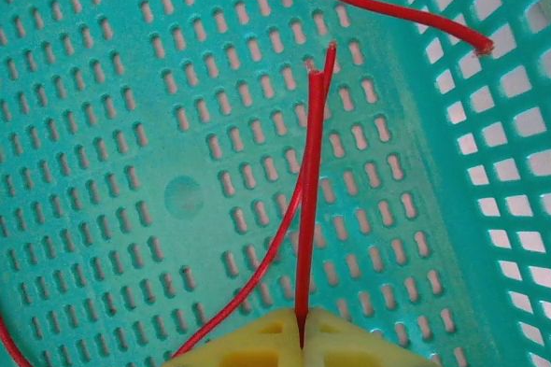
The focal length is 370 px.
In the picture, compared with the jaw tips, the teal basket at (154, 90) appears higher.
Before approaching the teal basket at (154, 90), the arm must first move 5.9 cm to the left and 4.5 cm up.
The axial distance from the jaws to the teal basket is 8.0 cm.
